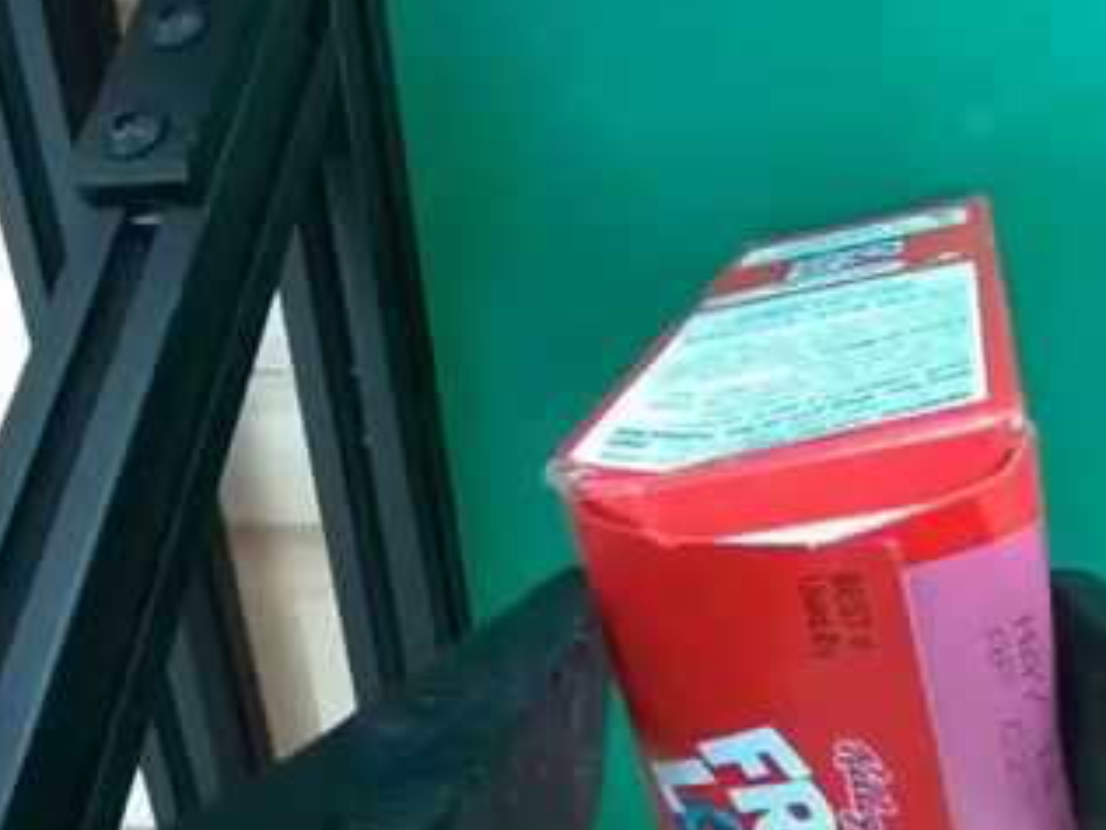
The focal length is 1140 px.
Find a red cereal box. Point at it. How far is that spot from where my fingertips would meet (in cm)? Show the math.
Where the fingertips would meet: pixel (829, 615), depth ≈ 11.0 cm
Red cereal box: pixel (796, 478), depth ≈ 8.5 cm
Forward = object depth - fingertip depth = 8.5 - 11.0 = -2.5 cm
Right of the fingertips ≈ -0.5 cm
Down from the fingertips ≈ -1.5 cm
Distance = sqrt(forward^2 + right^2 + down^2) = sqrt((-2.5)^2 + (-0.5)^2 + (-1.5)^2) = 3.0 cm
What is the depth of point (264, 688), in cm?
26.3
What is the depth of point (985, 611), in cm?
8.5
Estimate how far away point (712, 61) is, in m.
0.199
